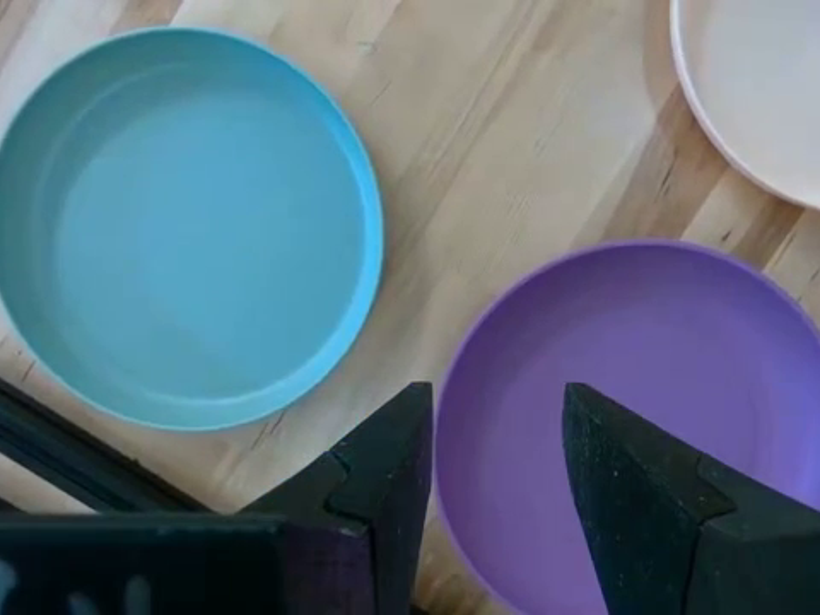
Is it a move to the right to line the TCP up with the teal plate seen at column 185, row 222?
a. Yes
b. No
b

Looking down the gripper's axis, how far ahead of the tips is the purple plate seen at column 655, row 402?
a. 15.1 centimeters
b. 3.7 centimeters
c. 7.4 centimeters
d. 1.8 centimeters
a

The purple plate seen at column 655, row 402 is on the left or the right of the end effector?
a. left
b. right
b

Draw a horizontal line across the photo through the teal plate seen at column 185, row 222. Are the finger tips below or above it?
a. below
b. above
a

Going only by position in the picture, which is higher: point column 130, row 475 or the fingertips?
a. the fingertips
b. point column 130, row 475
a

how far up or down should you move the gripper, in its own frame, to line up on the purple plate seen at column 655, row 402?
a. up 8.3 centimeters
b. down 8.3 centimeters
b

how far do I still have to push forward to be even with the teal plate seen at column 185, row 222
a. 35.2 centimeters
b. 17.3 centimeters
b

